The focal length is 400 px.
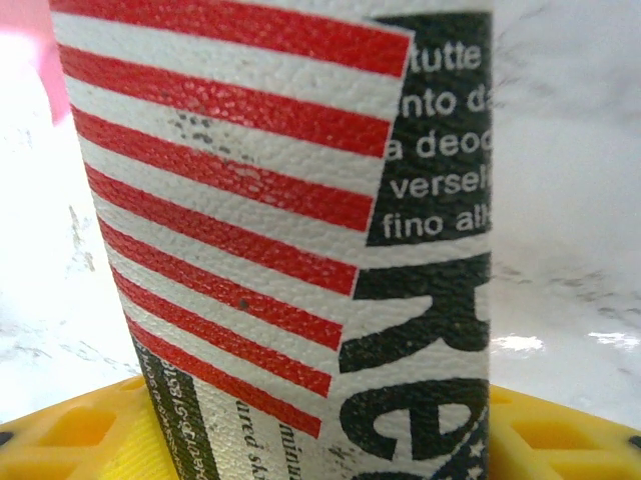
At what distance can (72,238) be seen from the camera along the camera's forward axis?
19.0 centimetres

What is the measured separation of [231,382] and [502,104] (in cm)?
10.4

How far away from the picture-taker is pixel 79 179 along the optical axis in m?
0.179

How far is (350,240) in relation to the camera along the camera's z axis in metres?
0.050

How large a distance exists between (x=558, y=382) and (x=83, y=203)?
0.204m

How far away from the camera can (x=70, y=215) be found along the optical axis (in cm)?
18.7

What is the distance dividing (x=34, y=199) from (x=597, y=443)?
0.234 meters

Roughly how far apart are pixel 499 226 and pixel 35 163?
206mm

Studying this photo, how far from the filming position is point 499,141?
11.6cm

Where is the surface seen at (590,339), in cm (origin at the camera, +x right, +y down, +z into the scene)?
(8.2, 2.9, 11.9)

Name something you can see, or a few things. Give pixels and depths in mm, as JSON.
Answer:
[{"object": "red-and-white striped pack", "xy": [269, 230], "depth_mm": 53}]

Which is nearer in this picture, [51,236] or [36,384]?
[51,236]

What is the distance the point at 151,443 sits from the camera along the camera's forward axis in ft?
0.220

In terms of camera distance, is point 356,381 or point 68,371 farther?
point 68,371

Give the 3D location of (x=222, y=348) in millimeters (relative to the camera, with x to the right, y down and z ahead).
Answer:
(-15, 16, 61)

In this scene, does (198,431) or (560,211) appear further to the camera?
(560,211)

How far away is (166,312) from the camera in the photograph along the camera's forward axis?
0.064 m

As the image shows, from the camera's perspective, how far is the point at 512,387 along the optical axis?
130 millimetres
